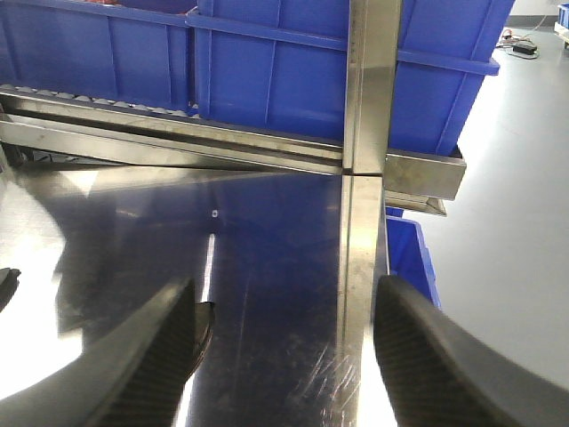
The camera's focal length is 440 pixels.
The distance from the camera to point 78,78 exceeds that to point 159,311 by 710 mm.
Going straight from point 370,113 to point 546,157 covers 2182 mm.
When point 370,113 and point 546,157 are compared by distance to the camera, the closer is point 370,113.
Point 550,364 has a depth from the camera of 1322 mm.
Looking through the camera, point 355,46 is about 581 mm away.
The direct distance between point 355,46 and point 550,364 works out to 1235 mm.
